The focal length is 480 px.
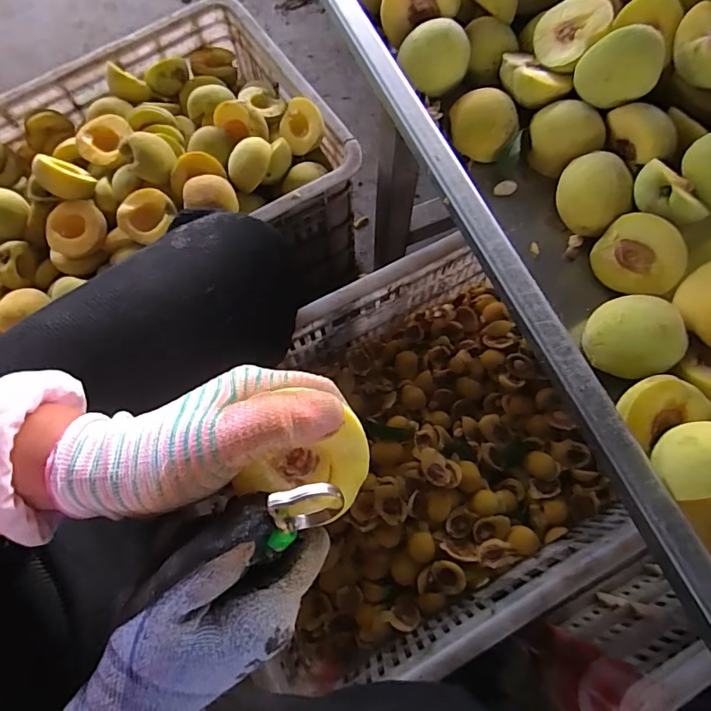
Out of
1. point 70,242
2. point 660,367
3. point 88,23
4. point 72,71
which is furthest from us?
point 88,23

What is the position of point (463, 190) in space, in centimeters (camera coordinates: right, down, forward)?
(7.9, -12.1, 35.0)

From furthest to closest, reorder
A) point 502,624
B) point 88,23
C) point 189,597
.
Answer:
point 88,23 > point 502,624 > point 189,597

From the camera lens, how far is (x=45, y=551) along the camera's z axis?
0.289 metres

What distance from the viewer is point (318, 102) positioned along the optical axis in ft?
1.970

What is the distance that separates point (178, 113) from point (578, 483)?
0.690m

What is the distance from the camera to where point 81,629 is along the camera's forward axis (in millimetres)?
284

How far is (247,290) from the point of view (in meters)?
0.409

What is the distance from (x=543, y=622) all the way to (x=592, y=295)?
47.6 cm

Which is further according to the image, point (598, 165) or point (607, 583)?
point (607, 583)

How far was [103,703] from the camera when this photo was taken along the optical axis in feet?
0.690

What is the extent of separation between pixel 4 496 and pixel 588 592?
2.346ft

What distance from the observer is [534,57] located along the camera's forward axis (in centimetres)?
41.8

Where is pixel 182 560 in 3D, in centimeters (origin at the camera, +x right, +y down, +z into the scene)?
(-7.5, 9.0, 20.8)

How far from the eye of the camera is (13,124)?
0.636 m

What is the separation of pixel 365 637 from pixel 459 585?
118mm

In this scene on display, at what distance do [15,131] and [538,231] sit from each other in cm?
68.9

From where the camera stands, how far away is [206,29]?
2.236 feet

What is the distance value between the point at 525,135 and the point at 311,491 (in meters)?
0.360

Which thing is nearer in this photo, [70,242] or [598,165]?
[598,165]

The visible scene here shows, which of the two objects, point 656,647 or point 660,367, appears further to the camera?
point 656,647

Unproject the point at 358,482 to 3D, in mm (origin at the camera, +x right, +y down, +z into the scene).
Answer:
(2, 62, 231)

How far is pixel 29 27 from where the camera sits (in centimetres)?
104.4
